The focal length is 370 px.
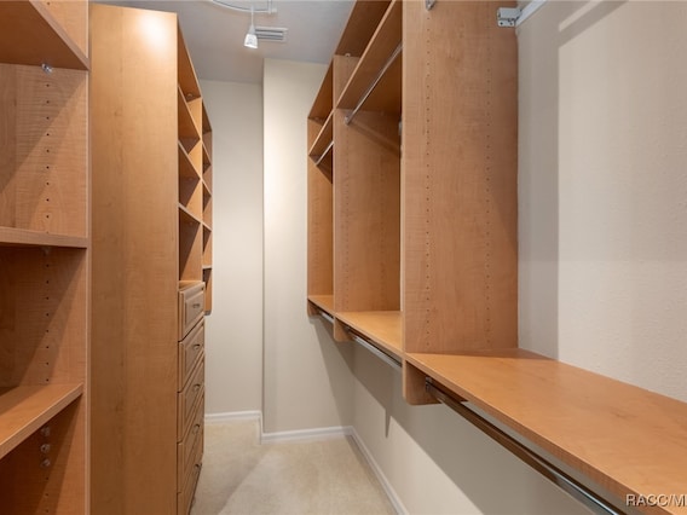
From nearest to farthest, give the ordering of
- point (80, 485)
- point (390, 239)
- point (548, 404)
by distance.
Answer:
point (548, 404) → point (80, 485) → point (390, 239)

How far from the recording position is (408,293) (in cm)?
105

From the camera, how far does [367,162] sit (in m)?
2.00

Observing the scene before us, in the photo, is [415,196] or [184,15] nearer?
[415,196]

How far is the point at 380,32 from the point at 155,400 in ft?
5.69

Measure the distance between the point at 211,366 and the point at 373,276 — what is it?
1.87 metres

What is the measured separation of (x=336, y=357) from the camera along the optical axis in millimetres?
2896

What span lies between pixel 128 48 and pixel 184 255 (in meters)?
1.25

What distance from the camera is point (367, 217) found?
2018mm

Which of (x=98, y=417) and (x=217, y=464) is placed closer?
(x=98, y=417)

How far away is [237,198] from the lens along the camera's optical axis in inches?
123

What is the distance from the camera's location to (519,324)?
1.11 m

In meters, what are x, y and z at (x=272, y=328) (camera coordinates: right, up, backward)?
(-0.54, -0.53, -2.78)

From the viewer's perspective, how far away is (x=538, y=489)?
3.25ft

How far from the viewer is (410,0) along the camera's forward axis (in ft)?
3.49

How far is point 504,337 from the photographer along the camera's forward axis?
1.11 meters

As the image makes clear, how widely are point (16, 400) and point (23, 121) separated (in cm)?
65

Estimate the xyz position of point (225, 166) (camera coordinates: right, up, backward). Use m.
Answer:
(-1.00, 0.77, -3.12)

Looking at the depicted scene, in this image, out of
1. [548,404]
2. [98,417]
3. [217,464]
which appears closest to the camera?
[548,404]

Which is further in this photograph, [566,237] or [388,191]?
[388,191]

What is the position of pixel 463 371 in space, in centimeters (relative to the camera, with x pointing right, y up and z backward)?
(28, -27, -88)

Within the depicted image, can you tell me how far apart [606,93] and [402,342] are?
0.78 m

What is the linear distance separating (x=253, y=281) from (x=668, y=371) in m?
2.81
